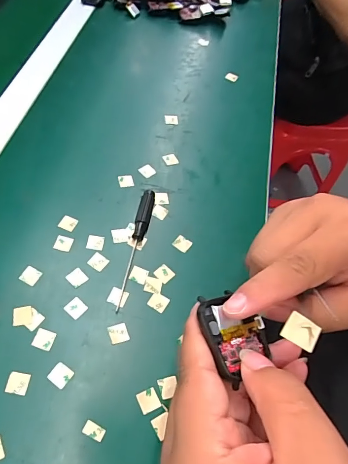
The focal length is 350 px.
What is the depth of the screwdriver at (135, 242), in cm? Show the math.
Edge pixels: (151, 190), (117, 313)
True size across the view ≈ 12.2 cm
Apparent size = √((151 − 117)² + (313 − 190)²) = 128 px
Distance from the camera = focal length × true size ÷ apparent size = 350 × 12.2 ÷ 128 = 33.4 cm
